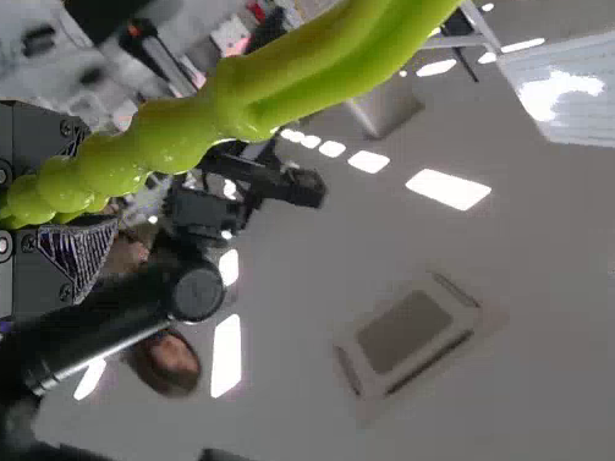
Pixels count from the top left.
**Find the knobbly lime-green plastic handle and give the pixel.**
<165, 141>

